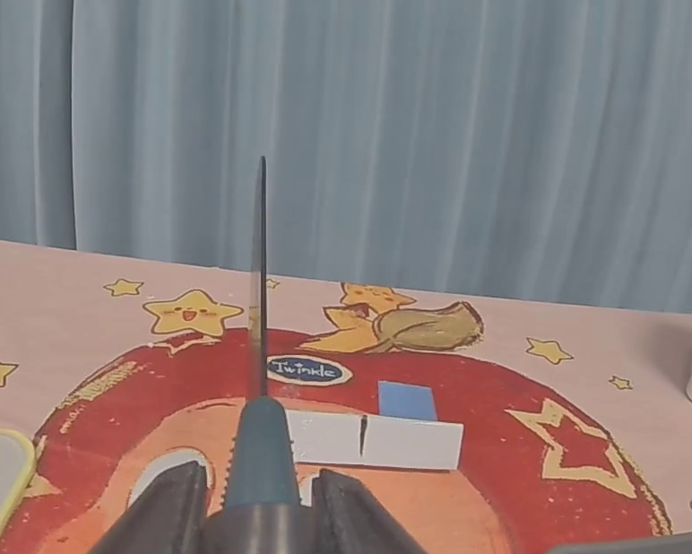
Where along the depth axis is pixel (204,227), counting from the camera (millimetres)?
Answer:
Approximately 985 millimetres
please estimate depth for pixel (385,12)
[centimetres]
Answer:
Approximately 78.8 centimetres
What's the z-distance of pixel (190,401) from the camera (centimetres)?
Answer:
Approximately 27.8 centimetres
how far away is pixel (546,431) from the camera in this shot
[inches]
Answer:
Approximately 11.7 inches
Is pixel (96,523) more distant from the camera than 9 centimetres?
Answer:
Yes
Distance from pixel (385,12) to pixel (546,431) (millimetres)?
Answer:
Approximately 766 millimetres
